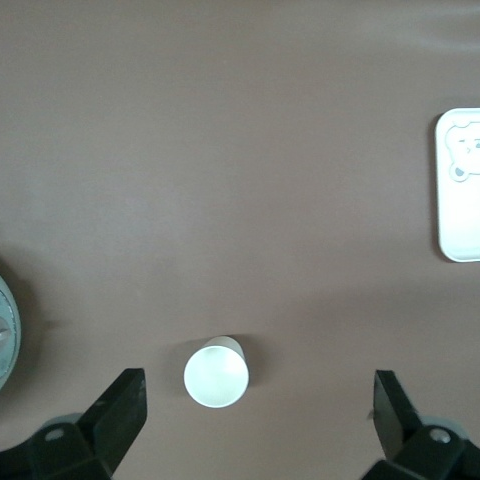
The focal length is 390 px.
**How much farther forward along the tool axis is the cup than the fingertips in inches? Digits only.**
11.8

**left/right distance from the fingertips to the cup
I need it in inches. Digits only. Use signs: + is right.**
-2.9

